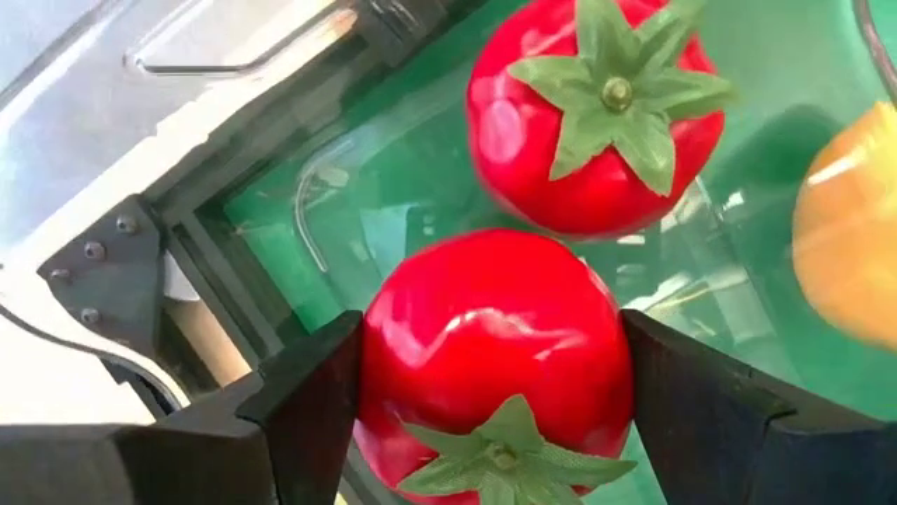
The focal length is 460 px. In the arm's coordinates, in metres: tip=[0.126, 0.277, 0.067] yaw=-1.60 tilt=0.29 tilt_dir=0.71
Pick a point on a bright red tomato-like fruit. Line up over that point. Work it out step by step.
Bright red tomato-like fruit: pixel (491, 352)
Spot straight below the gripper: (493, 336)
Offset right in the picture ≈ 0.003 m
Offset up in the picture ≈ 0.004 m
Picture right, in the arm's axes = (cos(yaw), sin(yaw)) = (cos(-1.60), sin(-1.60)) = (-0.029, -1.000)
Picture up, in the arm's axes = (-sin(yaw), cos(yaw)) = (1.000, -0.029)
Move = offset right × picture right + offset up × picture up = 0.003 × (-0.029, -1.000) + 0.004 × (1.000, -0.029) = (0.004, -0.003) m
Target = tip + move = (0.126, 0.277) + (0.004, -0.003) = (0.130, 0.274) m
Distance to move = √(0.004² + (-0.003)²) = 0.005 m
Lined up to begin with (within 0.02 m)? 0.005 < 0.02, so yes
